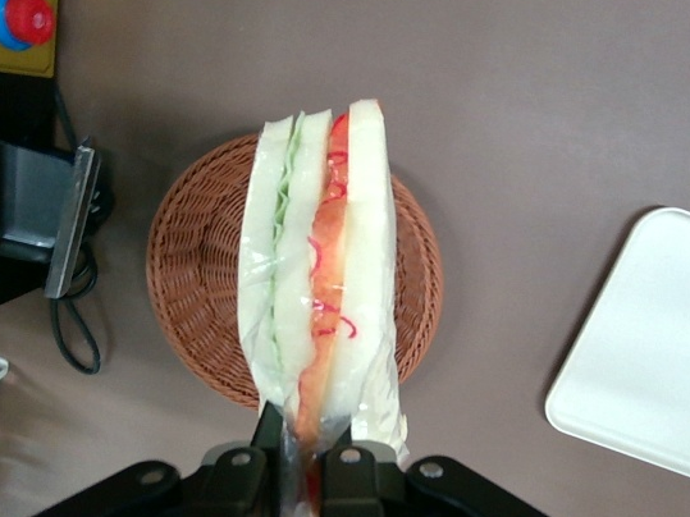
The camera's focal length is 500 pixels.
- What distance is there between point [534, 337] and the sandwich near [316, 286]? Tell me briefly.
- Roughly 44.4 centimetres.
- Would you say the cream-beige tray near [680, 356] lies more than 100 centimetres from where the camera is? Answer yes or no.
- no
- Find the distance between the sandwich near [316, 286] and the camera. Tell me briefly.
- Maybe 14.1 centimetres.
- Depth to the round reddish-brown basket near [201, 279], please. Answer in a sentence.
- It's roughly 54.9 centimetres from the lens.
